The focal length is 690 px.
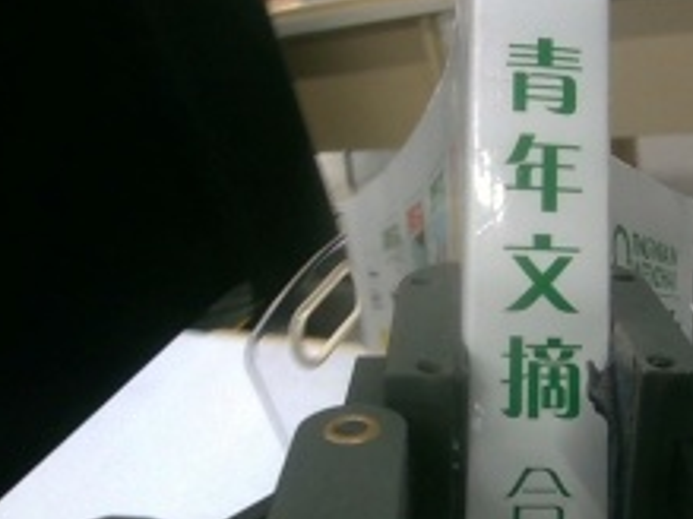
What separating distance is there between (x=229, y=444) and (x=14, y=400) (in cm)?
102.4

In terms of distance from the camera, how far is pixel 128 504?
51.7 centimetres

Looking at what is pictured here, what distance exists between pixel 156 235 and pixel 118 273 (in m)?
0.125

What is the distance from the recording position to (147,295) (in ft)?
5.375

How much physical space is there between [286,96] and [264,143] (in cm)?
12.7

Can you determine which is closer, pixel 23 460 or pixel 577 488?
pixel 577 488

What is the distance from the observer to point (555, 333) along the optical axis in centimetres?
8.4

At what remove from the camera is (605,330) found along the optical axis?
8.4cm

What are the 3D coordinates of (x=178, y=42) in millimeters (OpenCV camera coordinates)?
(-334, -443, 1477)

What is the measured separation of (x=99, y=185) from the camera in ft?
4.989

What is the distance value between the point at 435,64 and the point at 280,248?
1.904 ft

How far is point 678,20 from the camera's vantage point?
128.2 centimetres

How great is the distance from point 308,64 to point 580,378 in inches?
71.45

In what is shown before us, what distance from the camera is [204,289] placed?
177.3cm

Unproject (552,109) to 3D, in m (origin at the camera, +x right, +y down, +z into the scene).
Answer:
(0.027, -0.020, 0.088)

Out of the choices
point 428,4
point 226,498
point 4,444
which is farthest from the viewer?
point 428,4

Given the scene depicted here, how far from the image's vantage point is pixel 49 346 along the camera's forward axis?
1.457 meters

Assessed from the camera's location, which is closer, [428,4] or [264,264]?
[428,4]

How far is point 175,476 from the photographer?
0.527 metres

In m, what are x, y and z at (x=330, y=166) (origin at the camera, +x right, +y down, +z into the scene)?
(-0.050, -0.358, 2.690)

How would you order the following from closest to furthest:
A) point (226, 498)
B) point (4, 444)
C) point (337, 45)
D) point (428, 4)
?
point (226, 498) < point (4, 444) < point (428, 4) < point (337, 45)

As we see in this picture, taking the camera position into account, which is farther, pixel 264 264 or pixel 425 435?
pixel 264 264

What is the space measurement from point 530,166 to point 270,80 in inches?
57.45
